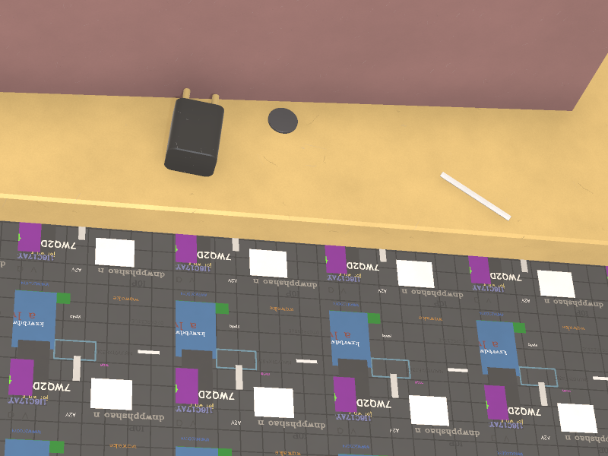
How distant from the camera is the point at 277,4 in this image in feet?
2.965

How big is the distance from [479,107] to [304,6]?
0.576 feet

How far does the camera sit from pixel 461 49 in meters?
0.965

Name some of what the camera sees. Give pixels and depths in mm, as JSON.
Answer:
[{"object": "coin", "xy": [283, 120], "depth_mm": 979}]

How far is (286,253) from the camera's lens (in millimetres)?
1801

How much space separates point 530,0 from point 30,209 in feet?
1.113

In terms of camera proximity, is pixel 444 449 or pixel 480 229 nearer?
pixel 480 229

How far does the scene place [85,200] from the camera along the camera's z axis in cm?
91.6

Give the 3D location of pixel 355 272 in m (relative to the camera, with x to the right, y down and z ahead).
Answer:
(0.063, 0.054, 1.808)

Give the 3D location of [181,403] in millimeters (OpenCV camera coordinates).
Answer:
(-138, 197, 1664)

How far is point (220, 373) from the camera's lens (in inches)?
66.72

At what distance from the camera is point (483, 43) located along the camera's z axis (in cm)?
96.3

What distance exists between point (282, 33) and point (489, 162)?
6.88 inches

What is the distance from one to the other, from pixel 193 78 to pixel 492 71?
20.0cm

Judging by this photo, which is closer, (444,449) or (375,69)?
(375,69)

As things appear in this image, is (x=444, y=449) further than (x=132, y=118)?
Yes

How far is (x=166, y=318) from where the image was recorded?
1.718 meters

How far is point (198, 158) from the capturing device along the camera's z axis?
92.8 cm
